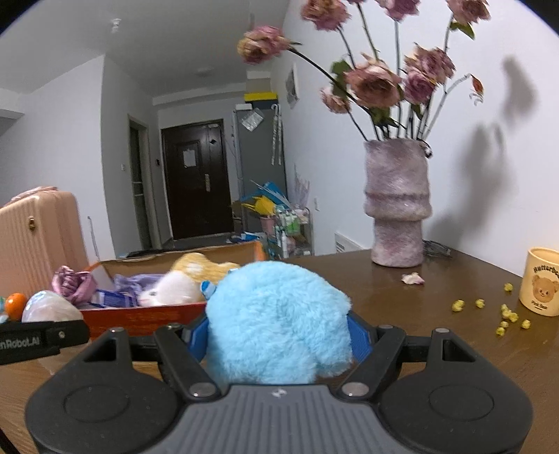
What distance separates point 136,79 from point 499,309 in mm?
4273

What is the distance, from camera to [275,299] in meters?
0.121

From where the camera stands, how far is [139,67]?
7.739 feet

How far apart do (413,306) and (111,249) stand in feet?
9.317

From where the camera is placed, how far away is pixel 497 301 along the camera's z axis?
27.8 cm

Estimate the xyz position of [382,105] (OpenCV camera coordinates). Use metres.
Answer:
(0.135, -0.193, 0.284)

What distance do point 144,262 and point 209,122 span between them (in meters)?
4.488

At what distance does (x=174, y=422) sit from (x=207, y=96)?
4.869 m

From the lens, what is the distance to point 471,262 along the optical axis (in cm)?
43.0

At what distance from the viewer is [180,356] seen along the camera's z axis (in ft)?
0.236

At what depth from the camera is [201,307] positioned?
9.22 inches

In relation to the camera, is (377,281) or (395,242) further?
(395,242)

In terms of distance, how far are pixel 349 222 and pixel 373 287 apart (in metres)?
0.920

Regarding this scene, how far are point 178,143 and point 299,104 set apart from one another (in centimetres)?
313.4

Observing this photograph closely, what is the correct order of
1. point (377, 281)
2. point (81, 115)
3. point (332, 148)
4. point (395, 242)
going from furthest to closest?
point (81, 115)
point (332, 148)
point (395, 242)
point (377, 281)

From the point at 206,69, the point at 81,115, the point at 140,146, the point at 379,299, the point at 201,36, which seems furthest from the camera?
the point at 140,146

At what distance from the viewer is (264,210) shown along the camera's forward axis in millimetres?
2518

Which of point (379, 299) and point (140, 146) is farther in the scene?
point (140, 146)

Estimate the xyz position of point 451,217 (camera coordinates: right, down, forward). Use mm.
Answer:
(421, -85, 536)

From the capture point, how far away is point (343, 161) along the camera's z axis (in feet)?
4.037

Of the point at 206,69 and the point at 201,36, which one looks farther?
the point at 206,69

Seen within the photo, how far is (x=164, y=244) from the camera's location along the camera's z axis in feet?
13.580

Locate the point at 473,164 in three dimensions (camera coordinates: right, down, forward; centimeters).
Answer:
(42.1, -19.2, 42.7)
